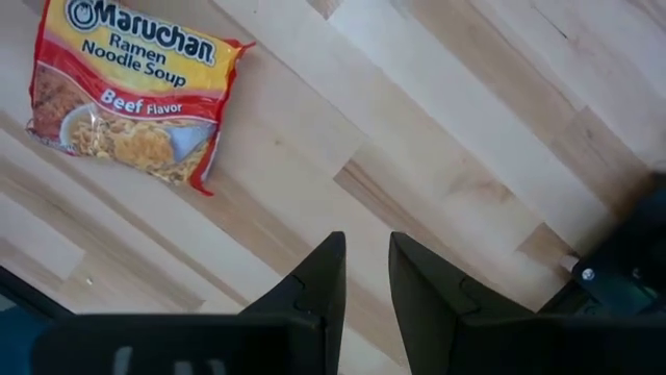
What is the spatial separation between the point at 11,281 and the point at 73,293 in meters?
0.047

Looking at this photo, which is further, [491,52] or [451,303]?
[491,52]

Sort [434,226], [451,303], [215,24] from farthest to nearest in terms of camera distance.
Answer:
1. [434,226]
2. [215,24]
3. [451,303]

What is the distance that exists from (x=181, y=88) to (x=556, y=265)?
0.324 meters

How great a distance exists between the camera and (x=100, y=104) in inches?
8.73

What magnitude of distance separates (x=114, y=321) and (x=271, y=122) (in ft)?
0.764

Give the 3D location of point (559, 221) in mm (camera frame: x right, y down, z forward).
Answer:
(184, 27, 277)

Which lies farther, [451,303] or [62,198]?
[62,198]

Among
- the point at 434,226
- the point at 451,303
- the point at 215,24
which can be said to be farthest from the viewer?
the point at 434,226

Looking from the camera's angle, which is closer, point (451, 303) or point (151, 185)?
point (451, 303)

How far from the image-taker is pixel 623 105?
0.261m

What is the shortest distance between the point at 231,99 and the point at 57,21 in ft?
0.373

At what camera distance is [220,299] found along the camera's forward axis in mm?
284

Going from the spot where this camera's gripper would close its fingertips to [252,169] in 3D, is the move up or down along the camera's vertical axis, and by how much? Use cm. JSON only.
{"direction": "up", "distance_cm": 3.4}

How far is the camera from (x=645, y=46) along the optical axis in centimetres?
25.3

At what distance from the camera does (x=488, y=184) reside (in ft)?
0.888

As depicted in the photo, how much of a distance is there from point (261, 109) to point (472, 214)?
188 millimetres

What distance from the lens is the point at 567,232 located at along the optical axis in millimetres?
278

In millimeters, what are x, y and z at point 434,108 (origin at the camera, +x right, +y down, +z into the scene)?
(75, -61, 258)

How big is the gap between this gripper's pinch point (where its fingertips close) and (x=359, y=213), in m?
0.164

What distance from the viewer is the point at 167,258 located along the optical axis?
27.5 cm

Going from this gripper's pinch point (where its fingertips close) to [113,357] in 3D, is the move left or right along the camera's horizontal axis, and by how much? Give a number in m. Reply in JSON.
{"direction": "left", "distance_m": 0.035}

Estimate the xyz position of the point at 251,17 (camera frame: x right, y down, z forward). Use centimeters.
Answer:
(-6.2, -12.4, 24.3)

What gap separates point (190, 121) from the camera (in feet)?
0.748

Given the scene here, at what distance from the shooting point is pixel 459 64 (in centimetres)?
25.3

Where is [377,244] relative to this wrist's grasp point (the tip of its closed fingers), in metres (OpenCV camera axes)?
(0.023, 0.027, 0.169)

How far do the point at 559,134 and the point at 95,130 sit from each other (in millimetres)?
341
